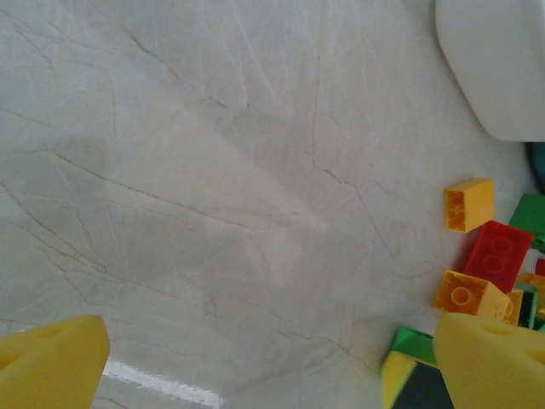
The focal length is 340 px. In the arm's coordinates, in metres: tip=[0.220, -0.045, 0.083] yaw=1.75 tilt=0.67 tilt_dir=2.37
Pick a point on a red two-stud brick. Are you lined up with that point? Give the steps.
Red two-stud brick: at (498, 253)
Spot straight below the gripper: (188, 273)
Gap right in the image ≈ 0.228 m
Gap up in the image ≈ -0.015 m (measured parallel to the ground, though from here the point appears above the landing spot)
Image right, in the arm's axes = (cos(yaw), sin(yaw)) = (cos(1.75), sin(1.75)) = (-0.178, 0.984)
Image up, in the arm's axes = (-sin(yaw), cos(yaw)) = (-0.984, -0.178)
Move = gap right × image right + gap up × image up = 0.228 × (-0.178, 0.984) + (-0.015) × (-0.984, -0.178) = (-0.026, 0.227) m
Target = tip + move = (0.220, -0.045) + (-0.026, 0.227) = (0.194, 0.182) m
Length of the move = √((-0.026)² + 0.227²) = 0.228 m
Lined up (within 0.02 m)? 0.228 ≥ 0.02, so no
